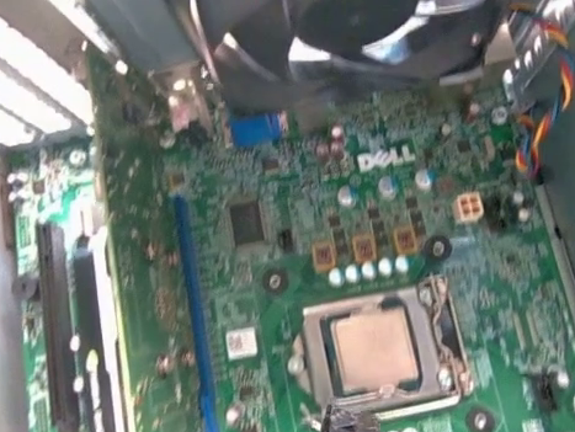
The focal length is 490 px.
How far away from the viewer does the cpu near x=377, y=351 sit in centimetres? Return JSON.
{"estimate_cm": 20.3}
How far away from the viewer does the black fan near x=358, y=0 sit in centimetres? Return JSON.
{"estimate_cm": 12.8}
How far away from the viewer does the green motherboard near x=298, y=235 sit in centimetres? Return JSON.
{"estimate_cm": 22.5}
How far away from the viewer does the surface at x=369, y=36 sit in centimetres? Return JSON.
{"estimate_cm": 14.7}
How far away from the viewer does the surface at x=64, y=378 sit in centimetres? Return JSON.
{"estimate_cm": 21.6}
